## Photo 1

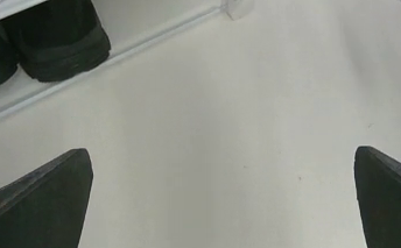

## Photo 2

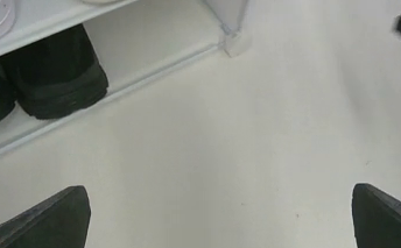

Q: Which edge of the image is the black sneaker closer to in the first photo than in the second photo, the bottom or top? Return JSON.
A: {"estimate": "top"}
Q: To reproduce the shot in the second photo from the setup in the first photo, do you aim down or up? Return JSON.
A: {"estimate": "up"}
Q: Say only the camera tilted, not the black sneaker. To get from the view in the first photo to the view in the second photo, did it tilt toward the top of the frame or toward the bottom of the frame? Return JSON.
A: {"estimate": "toward the top of the frame"}
